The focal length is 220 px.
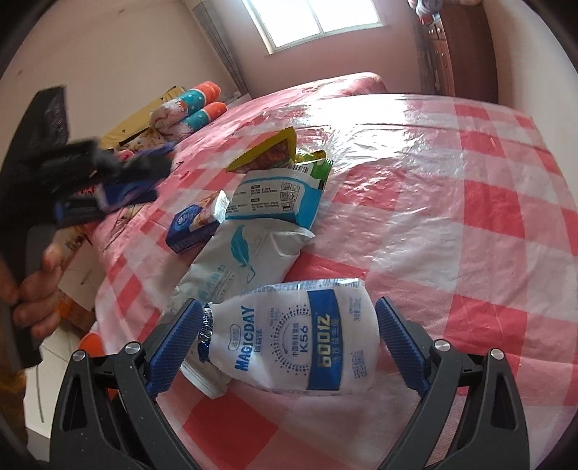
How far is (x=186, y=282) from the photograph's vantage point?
0.549 ft

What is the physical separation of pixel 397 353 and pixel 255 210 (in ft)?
0.520

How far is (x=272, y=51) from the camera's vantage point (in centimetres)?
203.4

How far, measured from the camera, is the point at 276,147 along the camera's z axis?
7.01 inches

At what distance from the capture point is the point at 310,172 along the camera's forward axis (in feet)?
0.618

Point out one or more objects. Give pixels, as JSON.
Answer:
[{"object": "window", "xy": [314, 21]}]

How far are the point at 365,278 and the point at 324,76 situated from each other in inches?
106.91

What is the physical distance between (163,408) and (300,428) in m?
0.114

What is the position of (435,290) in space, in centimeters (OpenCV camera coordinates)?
(8.6, 3.0, 10.9)

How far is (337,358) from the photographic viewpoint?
0.278ft

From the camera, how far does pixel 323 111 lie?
36.7cm

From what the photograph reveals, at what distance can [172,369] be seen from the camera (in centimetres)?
7.2

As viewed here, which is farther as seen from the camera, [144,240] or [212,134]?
[212,134]

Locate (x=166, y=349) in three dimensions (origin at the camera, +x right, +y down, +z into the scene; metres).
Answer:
(-0.050, 0.044, 0.071)

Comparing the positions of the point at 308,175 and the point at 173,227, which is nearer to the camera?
the point at 308,175

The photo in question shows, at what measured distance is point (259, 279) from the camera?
5.58 inches

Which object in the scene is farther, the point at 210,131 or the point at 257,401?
the point at 210,131

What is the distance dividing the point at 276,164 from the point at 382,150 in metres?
0.121
